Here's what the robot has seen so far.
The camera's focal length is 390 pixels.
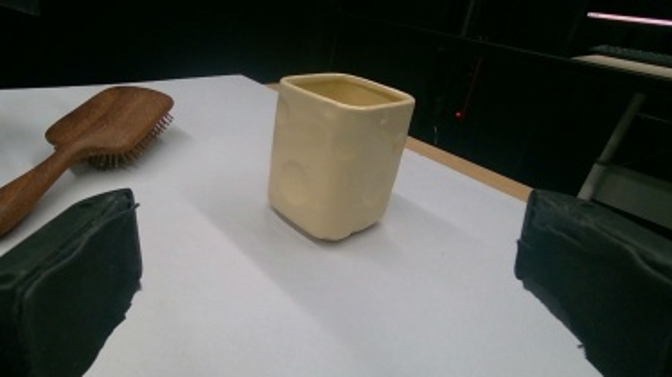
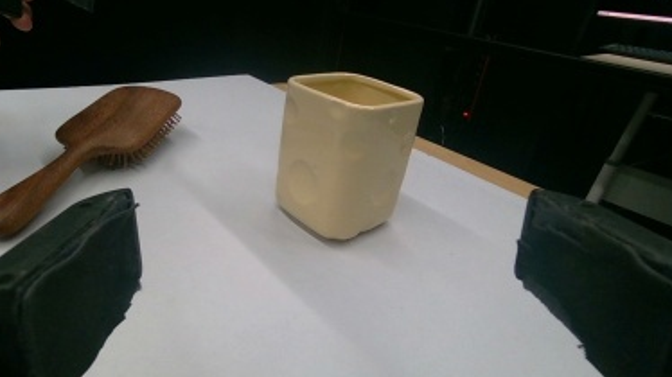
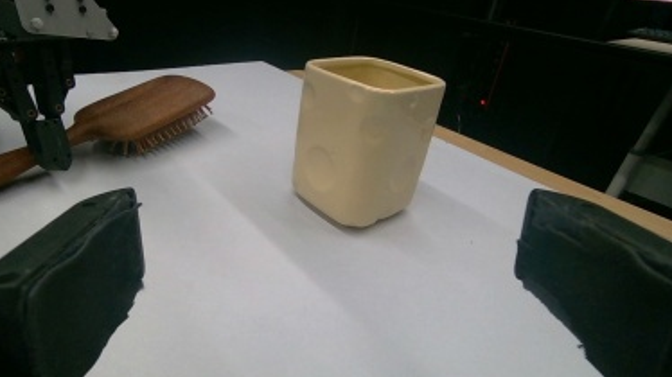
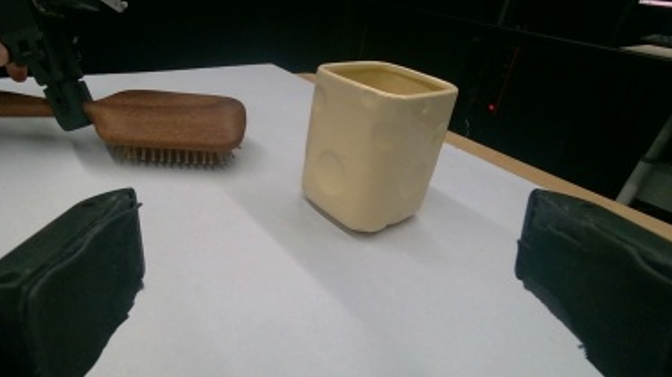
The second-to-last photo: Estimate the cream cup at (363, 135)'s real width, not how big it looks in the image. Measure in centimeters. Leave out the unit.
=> 9.6
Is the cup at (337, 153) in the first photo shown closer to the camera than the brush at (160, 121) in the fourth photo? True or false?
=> True
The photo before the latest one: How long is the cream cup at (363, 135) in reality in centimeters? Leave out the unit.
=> 13.7
